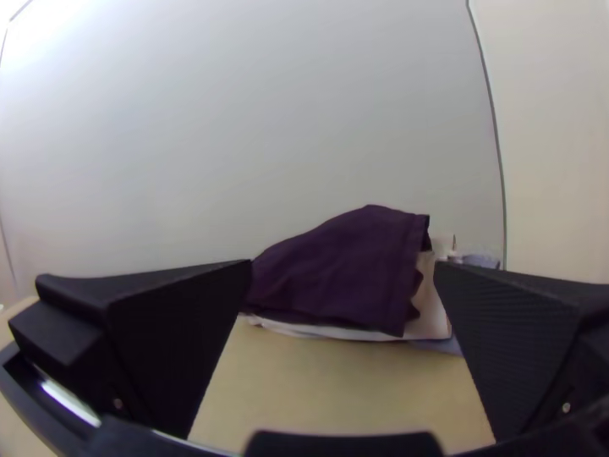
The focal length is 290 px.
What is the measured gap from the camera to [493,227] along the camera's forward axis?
678mm

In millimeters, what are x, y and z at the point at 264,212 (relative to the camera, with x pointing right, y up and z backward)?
(-94, 35, -677)

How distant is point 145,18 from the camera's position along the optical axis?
562 mm

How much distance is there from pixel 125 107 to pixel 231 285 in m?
0.778

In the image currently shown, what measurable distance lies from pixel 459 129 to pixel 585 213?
0.638 m

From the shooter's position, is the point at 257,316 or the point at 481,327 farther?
the point at 257,316

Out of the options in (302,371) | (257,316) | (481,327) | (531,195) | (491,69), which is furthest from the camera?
(531,195)

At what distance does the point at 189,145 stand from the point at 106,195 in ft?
1.007

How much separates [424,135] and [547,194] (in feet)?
1.533

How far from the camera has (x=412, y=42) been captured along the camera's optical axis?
0.575m

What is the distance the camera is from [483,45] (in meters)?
0.560

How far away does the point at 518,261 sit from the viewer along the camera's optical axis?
2.292 feet

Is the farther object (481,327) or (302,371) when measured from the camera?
(302,371)

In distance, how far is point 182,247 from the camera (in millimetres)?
703

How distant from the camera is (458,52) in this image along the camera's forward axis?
1.884 ft

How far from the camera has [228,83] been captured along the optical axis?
61.2 cm

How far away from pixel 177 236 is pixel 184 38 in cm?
50.6

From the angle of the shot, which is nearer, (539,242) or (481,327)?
(481,327)

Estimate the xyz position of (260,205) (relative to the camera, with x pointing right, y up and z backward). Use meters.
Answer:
(-0.102, 0.053, -0.674)

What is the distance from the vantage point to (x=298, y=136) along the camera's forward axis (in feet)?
2.093

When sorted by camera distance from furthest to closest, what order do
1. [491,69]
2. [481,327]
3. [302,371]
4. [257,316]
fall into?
[491,69] → [257,316] → [302,371] → [481,327]

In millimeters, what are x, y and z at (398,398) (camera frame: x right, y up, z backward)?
(81, -163, -230)
